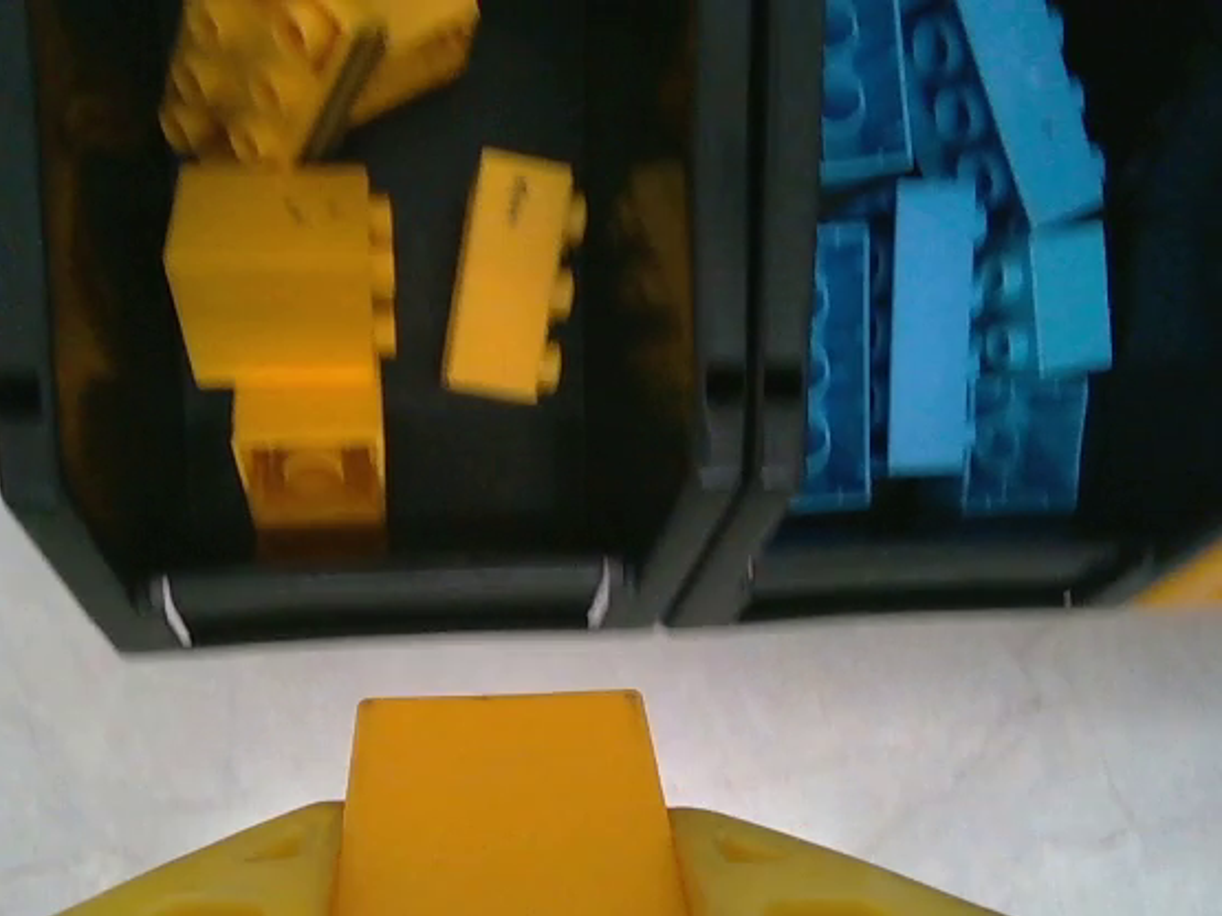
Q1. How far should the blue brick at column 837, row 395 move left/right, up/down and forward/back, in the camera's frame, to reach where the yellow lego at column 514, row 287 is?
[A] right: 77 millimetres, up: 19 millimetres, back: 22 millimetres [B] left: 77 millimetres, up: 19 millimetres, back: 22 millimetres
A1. B

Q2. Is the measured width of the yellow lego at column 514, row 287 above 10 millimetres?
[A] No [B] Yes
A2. B

